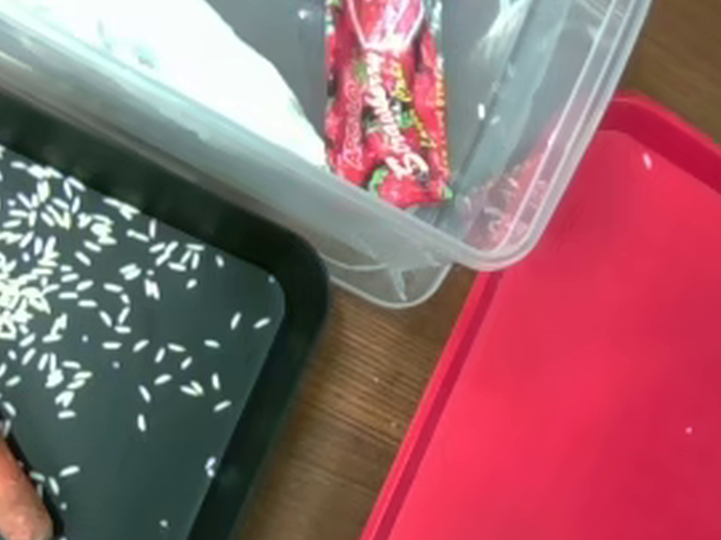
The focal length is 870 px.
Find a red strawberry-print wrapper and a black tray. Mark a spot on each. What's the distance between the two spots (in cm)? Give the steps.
Red strawberry-print wrapper: pixel (384, 126), depth ≈ 35.7 cm
Black tray: pixel (166, 509), depth ≈ 33.6 cm
Difference in the image plane ≈ 17.6 cm
Depth difference = 35.7 − 33.6 = 2.1 cm
Straight-line distance = √(difference in the image plane² + depth difference²) = √(17.6² + 2.1²) = 17.7 cm
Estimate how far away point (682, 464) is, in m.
0.421
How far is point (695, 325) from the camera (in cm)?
42.5
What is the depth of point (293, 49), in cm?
35.5
